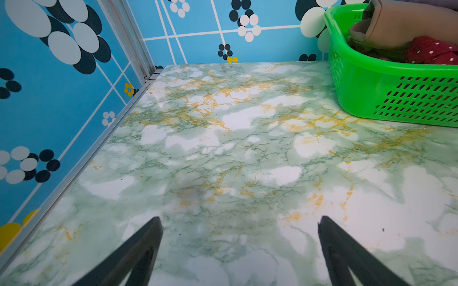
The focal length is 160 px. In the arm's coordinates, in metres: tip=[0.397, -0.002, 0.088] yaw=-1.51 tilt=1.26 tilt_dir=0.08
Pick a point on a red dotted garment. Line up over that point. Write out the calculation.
Red dotted garment: at (423, 50)
Spot straight below the gripper: (241, 256)
Gap right in the picture ≈ 0.245 m
Gap up in the picture ≈ 0.187 m
Picture right, in the arm's axes = (cos(yaw), sin(yaw)) = (cos(-1.51), sin(-1.51)) = (0.061, -0.998)
Picture up, in the arm's axes = (-sin(yaw), cos(yaw)) = (0.998, 0.061)
Move = gap right × picture right + gap up × picture up = 0.245 × (0.061, -0.998) + 0.187 × (0.998, 0.061) = (0.202, -0.233) m
Target = tip + move = (0.397, -0.002) + (0.202, -0.233) = (0.599, -0.235) m
Length of the move = √(0.202² + (-0.233)²) = 0.308 m
Lined up before the move (within 0.02 m)? 0.308 ≥ 0.02, so no
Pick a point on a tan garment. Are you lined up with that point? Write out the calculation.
Tan garment: at (395, 22)
Spot straight below the gripper: (241, 256)
Gap right in the picture ≈ 0.223 m
Gap up in the picture ≈ 0.228 m
Picture right, in the arm's axes = (cos(yaw), sin(yaw)) = (cos(-1.51), sin(-1.51)) = (0.061, -0.998)
Picture up, in the arm's axes = (-sin(yaw), cos(yaw)) = (0.998, 0.061)
Move = gap right × picture right + gap up × picture up = 0.223 × (0.061, -0.998) + 0.228 × (0.998, 0.061) = (0.241, -0.209) m
Target = tip + move = (0.397, -0.002) + (0.241, -0.209) = (0.638, -0.211) m
Length of the move = √(0.241² + (-0.209)²) = 0.319 m
Lined up (within 0.02 m)? 0.319 ≥ 0.02, so no
